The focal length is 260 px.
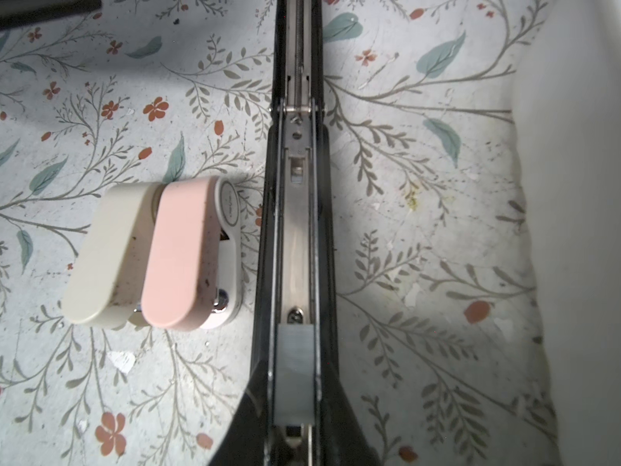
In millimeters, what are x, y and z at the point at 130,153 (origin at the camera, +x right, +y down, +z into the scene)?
(-113, -47, 155)

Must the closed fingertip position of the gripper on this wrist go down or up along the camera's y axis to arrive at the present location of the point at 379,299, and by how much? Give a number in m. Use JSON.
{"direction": "up", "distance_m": 0.020}

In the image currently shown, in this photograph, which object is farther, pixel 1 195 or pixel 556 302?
pixel 1 195

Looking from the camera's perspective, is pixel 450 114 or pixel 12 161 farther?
pixel 12 161

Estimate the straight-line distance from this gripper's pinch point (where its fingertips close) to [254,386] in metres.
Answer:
0.027

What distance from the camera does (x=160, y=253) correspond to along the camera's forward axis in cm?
9.9

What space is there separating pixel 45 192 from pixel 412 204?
22.2cm

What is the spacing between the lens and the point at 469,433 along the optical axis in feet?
0.351

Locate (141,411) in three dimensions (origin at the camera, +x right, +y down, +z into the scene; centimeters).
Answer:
(-8.2, 8.0, 12.3)

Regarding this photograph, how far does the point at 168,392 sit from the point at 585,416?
156 mm

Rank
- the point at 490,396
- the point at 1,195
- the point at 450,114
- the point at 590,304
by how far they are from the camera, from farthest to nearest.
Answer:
the point at 1,195 → the point at 450,114 → the point at 490,396 → the point at 590,304

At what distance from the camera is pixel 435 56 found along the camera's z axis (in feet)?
0.470

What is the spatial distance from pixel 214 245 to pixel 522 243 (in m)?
0.133

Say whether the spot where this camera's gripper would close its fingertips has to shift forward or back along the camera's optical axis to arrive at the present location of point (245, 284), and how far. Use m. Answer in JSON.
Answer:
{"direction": "forward", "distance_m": 0.035}

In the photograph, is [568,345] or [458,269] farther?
[458,269]

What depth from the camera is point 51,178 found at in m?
0.159

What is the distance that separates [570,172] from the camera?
0.288 ft

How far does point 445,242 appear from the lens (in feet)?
0.402

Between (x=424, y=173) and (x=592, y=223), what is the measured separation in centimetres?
6.2

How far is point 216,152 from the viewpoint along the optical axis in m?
0.148

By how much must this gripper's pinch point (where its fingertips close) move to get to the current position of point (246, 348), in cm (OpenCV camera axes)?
(-2.4, 0.3, 2.8)

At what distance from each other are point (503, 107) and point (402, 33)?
66 millimetres

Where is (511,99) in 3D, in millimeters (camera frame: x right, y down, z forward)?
(98, -61, 133)

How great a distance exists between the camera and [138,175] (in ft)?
0.496

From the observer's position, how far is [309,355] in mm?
84

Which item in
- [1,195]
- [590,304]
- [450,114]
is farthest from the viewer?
[1,195]

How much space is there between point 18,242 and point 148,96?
11.8cm
